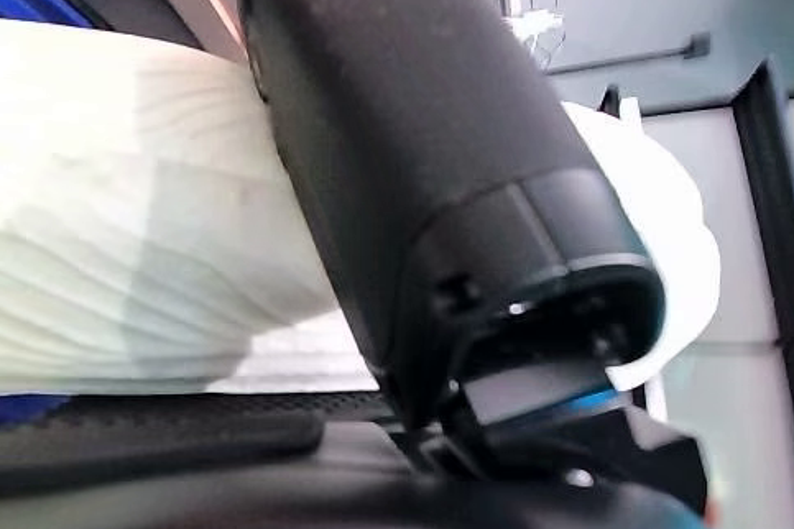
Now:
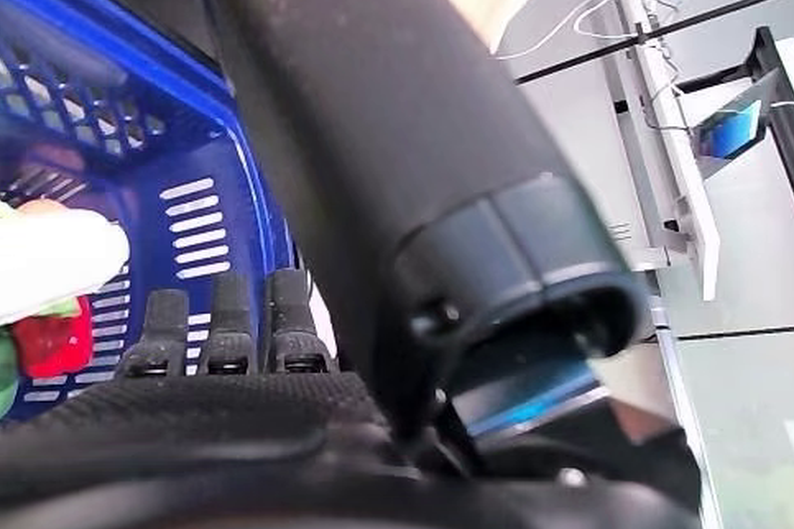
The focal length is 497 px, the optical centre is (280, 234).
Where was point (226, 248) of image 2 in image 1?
hidden
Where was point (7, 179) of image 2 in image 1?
out of view
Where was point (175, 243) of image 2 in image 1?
hidden
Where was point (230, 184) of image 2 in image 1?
hidden
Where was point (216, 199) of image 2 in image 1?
hidden
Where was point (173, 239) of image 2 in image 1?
hidden
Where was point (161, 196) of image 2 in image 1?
hidden
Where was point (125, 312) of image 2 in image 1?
out of view
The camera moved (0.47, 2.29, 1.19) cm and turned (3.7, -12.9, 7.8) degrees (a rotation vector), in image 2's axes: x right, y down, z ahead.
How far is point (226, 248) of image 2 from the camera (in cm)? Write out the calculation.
Match in image 1: hidden, so can't triangulate
Estimated depth ≈ 40.3 cm
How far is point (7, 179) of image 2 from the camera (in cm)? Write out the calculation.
Match in image 1: out of view, so can't triangulate
Estimated depth ≈ 42.2 cm
